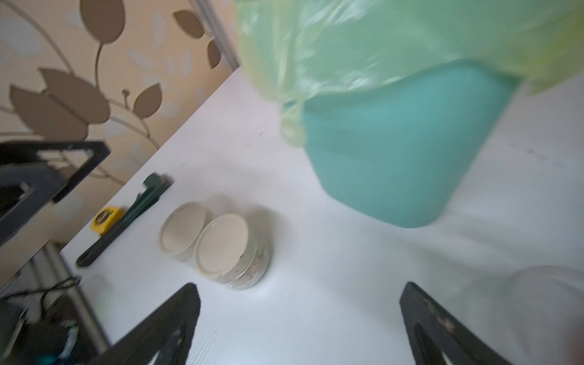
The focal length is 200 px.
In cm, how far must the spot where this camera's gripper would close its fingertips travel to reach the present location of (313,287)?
19.8

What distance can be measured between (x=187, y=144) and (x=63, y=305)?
15.22 inches

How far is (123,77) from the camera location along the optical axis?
1.823 feet

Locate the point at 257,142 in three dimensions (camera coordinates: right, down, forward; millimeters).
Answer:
(-94, -80, 484)

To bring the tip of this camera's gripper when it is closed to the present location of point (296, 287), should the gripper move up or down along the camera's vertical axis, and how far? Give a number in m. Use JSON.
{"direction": "down", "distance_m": 0.088}

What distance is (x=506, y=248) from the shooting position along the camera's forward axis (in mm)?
232

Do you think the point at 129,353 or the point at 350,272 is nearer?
the point at 129,353

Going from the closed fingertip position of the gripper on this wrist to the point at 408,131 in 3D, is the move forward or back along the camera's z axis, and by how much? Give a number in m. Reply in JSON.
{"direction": "forward", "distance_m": 0.043}

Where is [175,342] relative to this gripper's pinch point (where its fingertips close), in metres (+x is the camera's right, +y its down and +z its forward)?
(-0.051, 0.013, -0.011)

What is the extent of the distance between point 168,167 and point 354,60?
1.877 ft

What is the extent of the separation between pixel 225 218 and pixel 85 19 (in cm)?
59.1

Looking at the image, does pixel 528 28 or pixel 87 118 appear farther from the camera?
pixel 87 118

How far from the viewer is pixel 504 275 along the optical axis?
8.67 inches

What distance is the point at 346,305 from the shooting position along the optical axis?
250mm

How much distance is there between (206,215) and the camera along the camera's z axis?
1.042ft

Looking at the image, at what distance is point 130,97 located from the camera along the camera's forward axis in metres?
0.58

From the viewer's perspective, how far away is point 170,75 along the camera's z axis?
646 millimetres

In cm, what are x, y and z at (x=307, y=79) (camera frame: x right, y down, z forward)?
(0.7, -5.7, 12.6)

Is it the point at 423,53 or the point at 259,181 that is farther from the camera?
the point at 259,181

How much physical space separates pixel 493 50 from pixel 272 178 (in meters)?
0.35

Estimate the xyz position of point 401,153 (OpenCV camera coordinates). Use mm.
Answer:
(81, -18, 159)

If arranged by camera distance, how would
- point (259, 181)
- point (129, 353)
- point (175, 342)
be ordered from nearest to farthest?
point (129, 353), point (175, 342), point (259, 181)

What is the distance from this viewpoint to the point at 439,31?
89 mm

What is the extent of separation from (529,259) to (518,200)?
0.227 ft

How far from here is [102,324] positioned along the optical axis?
340 millimetres

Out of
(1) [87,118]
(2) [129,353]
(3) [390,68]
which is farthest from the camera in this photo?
(1) [87,118]

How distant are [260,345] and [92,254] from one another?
0.42 meters
